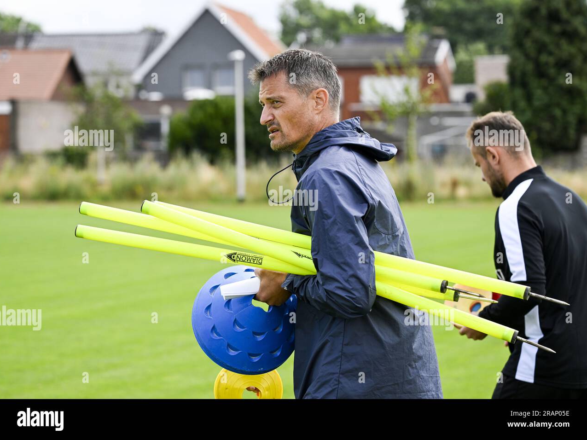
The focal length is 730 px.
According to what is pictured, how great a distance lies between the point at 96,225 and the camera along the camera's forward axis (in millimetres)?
19030

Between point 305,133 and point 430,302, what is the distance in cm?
93

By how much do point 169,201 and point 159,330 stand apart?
1992 centimetres

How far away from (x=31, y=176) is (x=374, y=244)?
96.1ft

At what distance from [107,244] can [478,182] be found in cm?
1541

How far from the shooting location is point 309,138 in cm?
334

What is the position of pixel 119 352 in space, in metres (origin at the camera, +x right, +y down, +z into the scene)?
(-2.00, 1.52, 8.43)

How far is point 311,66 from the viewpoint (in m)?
3.28

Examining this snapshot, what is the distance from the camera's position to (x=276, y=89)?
10.8 ft

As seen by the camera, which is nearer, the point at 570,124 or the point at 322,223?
the point at 322,223

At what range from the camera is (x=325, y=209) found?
294cm

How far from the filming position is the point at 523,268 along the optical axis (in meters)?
4.01

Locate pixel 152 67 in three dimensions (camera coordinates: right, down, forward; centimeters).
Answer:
(-985, -1064, 5122)

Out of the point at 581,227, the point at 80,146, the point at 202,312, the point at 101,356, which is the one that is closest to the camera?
the point at 202,312

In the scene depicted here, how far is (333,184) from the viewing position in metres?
2.96

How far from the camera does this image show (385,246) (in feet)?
10.5

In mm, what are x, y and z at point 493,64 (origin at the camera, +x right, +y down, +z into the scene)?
(16222, -12653, 59661)

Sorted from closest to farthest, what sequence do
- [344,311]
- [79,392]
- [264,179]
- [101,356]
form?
[344,311] < [79,392] < [101,356] < [264,179]

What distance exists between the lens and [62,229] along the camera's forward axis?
20592mm

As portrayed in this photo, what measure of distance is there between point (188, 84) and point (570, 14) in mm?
25602

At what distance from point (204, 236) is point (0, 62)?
169 ft
